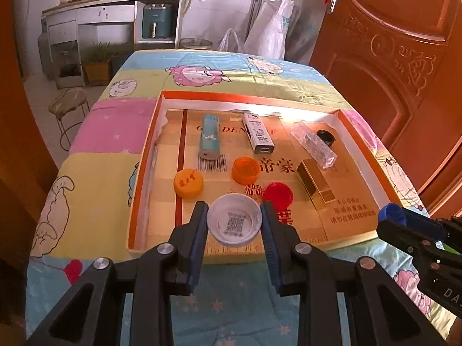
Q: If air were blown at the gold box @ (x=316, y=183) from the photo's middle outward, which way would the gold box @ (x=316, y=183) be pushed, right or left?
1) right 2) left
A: 1
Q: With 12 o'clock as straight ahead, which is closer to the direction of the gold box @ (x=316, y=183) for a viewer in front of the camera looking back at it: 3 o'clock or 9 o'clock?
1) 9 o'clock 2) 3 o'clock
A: 1
